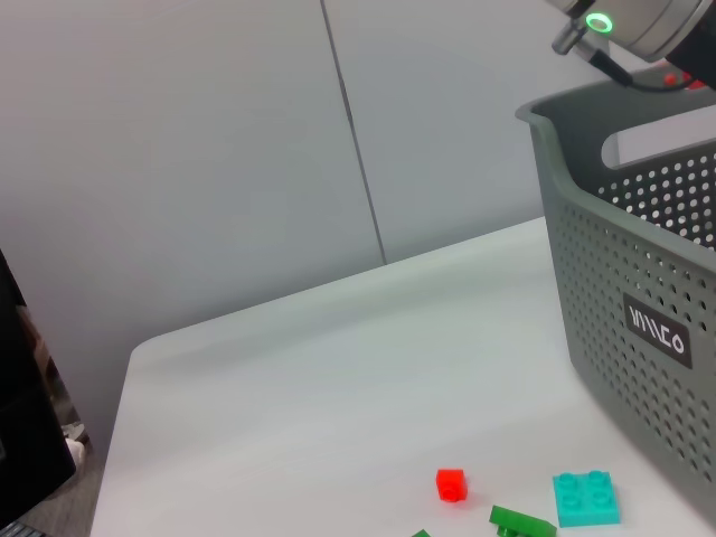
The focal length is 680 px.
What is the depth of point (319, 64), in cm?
73.1
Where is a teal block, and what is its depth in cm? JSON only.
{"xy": [585, 497], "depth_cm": 37.5}
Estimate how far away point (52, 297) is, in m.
0.756
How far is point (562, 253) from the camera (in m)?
0.440
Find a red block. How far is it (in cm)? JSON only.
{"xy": [451, 480], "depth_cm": 40.5}
